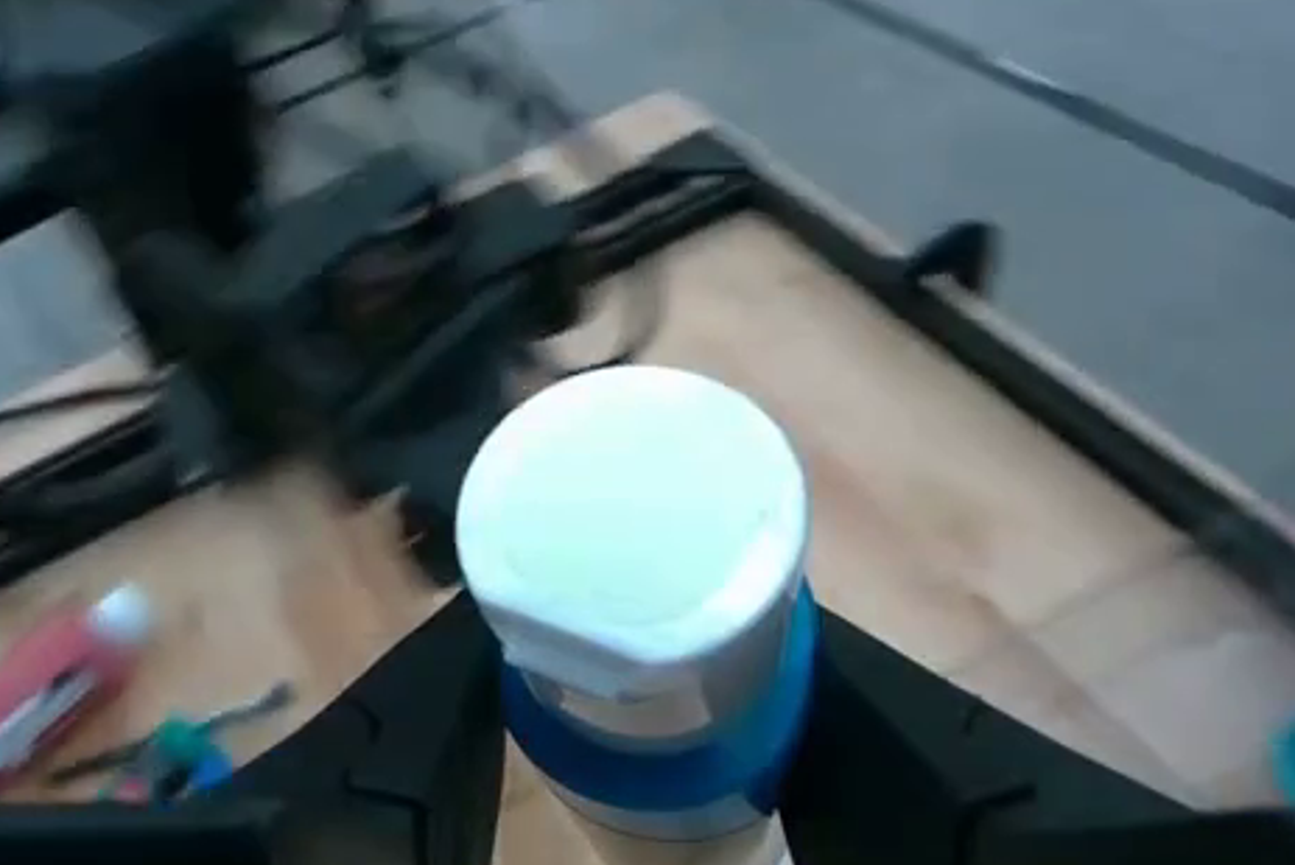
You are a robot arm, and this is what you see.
camera depth of the pale round cap located at [636, 482] (centimetres): 7
true width of the pale round cap located at [636, 482] (centimetres): 3
